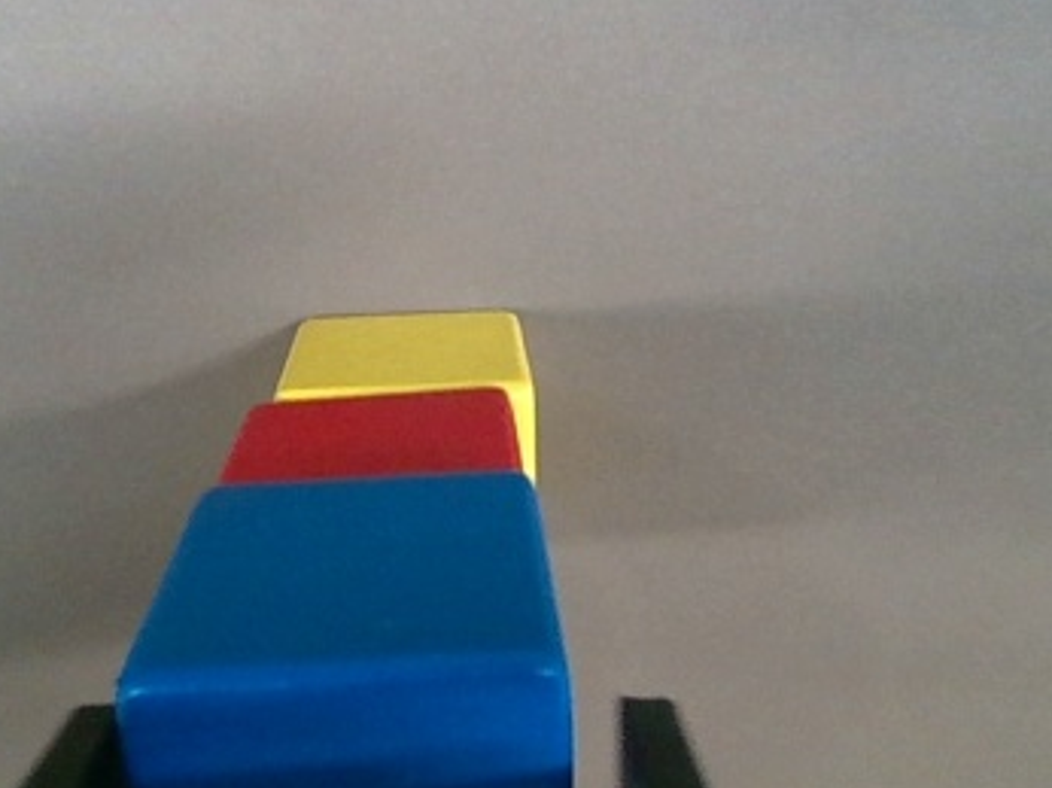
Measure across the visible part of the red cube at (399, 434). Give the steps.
Real size ≈ 4.7 cm
Opposite edges: (236, 443), (516, 429)
Size in pixels = sqrt((516 - 236)^2 + (443 - 429)^2) = 280 px
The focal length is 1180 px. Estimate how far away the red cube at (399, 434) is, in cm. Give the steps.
Depth = focal length * real size / size in pixels = 1180 * 4.7 / 280 = 19.8 cm
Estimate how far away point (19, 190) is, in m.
0.257
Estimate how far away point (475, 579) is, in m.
0.147
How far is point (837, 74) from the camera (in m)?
0.251
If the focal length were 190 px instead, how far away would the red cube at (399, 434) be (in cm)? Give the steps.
Depth = focal length * real size / size in pixels = 190 * 4.7 / 280 = 3.2 cm
